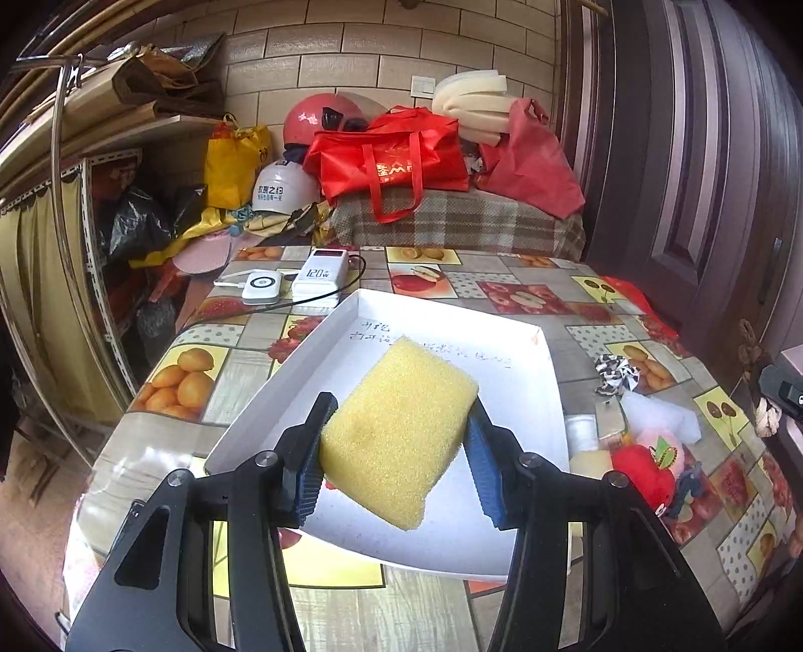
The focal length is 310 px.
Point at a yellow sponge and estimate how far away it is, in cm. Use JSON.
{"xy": [394, 435], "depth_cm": 9.4}
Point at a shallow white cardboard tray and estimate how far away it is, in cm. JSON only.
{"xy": [506, 354], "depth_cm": 37.3}
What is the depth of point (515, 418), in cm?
28.5
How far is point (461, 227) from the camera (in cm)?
78.4
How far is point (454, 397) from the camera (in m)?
0.105
